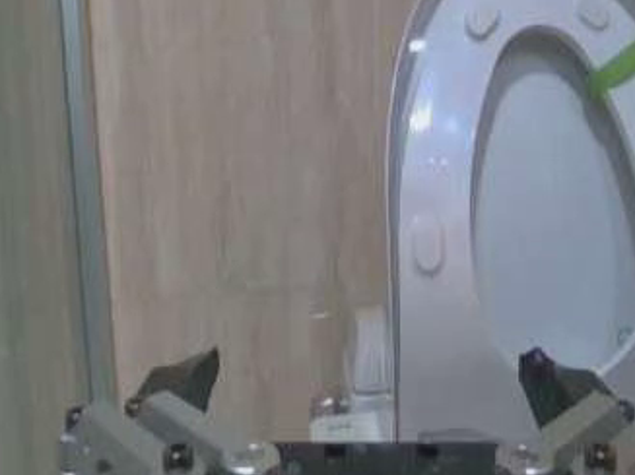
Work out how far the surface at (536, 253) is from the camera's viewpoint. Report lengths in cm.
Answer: 74.1 centimeters
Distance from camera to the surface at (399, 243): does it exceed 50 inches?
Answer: no
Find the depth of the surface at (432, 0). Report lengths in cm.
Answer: 71.5 centimeters
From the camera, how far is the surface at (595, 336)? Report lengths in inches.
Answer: 29.2 inches
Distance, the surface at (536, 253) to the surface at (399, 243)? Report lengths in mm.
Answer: 186 millimeters
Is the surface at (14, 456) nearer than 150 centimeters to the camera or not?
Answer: yes
